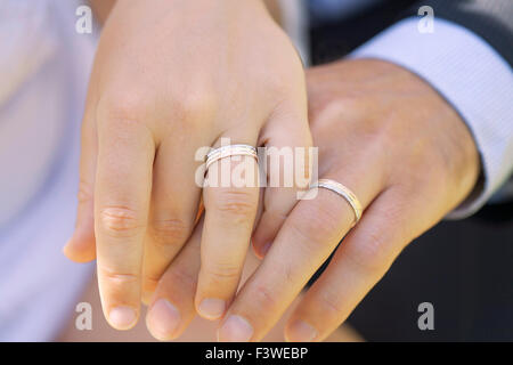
- distance from camera to the gold wedding ring near (x=230, y=153), in centimeters? Round it. Tell me briefly.
- Close to 31 cm.
- what depth is the surface at (x=29, y=176) at
Give it in centimeters. Round it. Tell me briefly.
- The surface at (x=29, y=176) sits about 38 cm away.
- Tell me the distance between the camera and the surface at (x=238, y=162). Give it in centimeters. Round it. Tell me briefly.
- The camera is 31 cm from the surface at (x=238, y=162).
